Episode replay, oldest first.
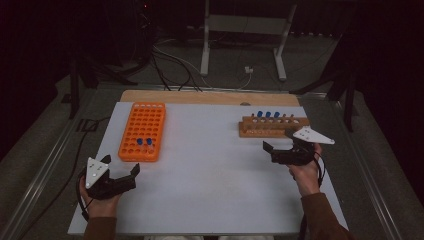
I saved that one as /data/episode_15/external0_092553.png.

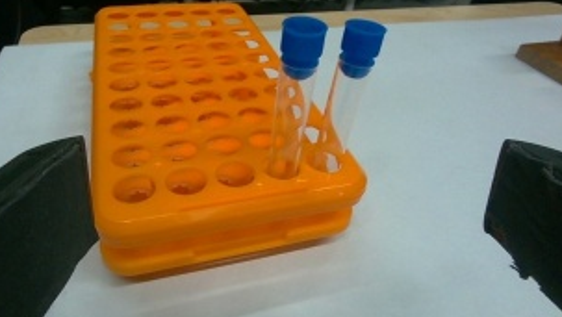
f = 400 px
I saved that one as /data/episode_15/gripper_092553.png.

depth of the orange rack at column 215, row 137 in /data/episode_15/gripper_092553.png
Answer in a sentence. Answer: Seen from the camera, the orange rack at column 215, row 137 in /data/episode_15/gripper_092553.png lies at a depth of 20.5 centimeters.
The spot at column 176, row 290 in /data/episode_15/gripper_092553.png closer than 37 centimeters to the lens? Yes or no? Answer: Yes
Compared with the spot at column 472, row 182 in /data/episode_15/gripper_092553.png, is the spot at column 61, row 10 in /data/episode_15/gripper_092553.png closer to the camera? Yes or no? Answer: No
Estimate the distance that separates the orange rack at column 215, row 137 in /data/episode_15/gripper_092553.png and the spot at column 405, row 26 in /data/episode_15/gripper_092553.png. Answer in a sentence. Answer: As the crow flies, the orange rack at column 215, row 137 in /data/episode_15/gripper_092553.png to the spot at column 405, row 26 in /data/episode_15/gripper_092553.png is 36.2 centimeters.
